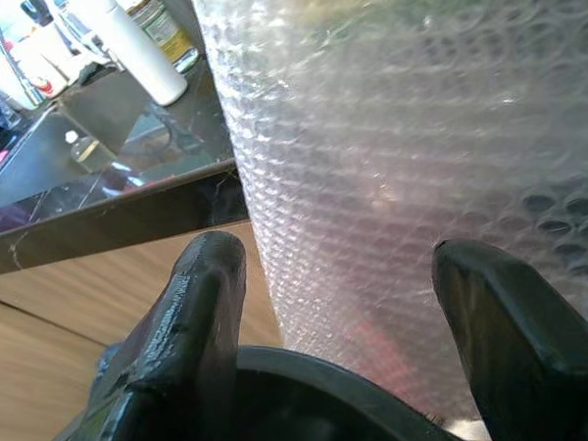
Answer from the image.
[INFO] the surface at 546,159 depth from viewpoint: 92 millimetres.
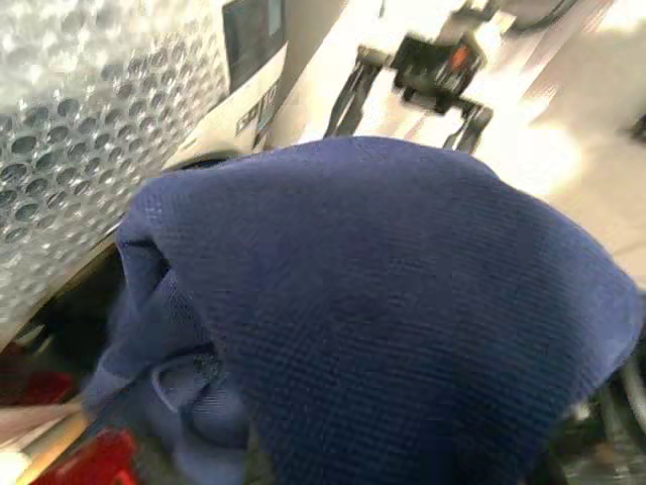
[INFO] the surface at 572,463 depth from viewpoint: 79 millimetres.
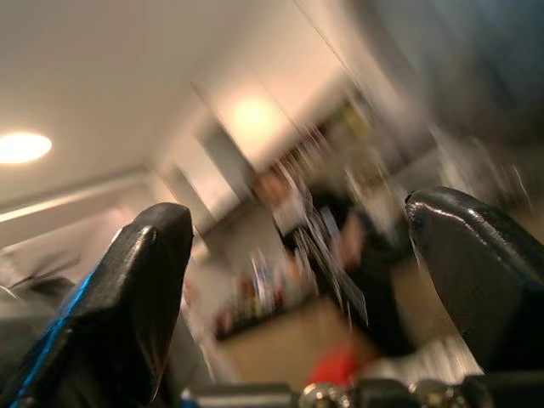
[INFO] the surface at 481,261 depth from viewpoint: 72 millimetres.
